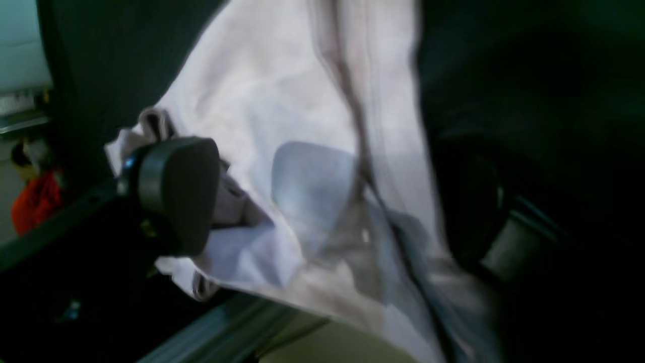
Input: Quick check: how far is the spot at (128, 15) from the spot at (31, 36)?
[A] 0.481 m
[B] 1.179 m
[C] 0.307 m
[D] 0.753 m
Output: [A]
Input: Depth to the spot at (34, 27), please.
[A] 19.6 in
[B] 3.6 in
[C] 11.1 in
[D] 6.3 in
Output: [A]
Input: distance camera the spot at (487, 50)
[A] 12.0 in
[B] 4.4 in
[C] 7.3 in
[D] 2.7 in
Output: [D]
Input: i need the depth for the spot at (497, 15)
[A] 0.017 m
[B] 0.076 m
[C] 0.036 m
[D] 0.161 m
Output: [B]
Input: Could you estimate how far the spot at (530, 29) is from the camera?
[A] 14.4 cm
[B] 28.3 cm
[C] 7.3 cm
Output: [C]
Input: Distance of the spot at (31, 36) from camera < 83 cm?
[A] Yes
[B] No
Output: [A]
